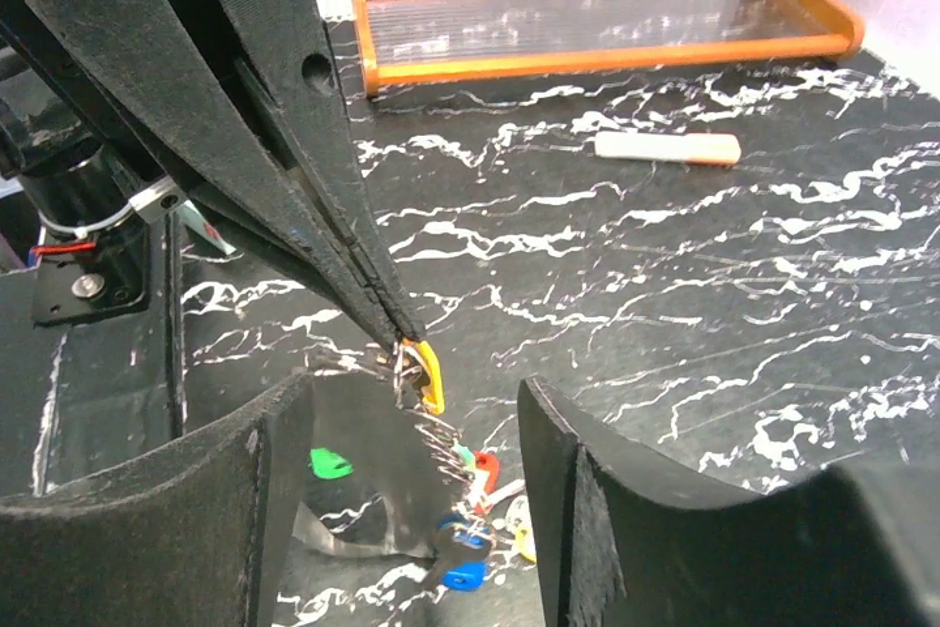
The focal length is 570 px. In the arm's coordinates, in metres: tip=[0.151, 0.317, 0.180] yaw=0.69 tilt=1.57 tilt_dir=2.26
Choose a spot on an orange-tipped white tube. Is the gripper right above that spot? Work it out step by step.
Orange-tipped white tube: pixel (705, 149)
Going straight down, the gripper lands at: (420, 572)
Offset right in the image ≈ 0.232 m
Offset up in the image ≈ 0.318 m
Image right, in the arm's axes = (cos(yaw), sin(yaw)) = (cos(0.69), sin(0.69)) = (0.771, 0.637)
Image up, in the arm's axes = (-sin(yaw), cos(yaw)) = (-0.637, 0.771)
Move = offset right · image right + offset up · image up = 0.232 · (0.771, 0.637) + 0.318 · (-0.637, 0.771) = (-0.024, 0.393) m
New position = tip + move = (0.151, 0.317) + (-0.024, 0.393) = (0.127, 0.710) m
Distance to move = √((-0.024)² + 0.393²) = 0.394 m
Lined up (within 0.02 m)? 0.394 ≥ 0.02, so no
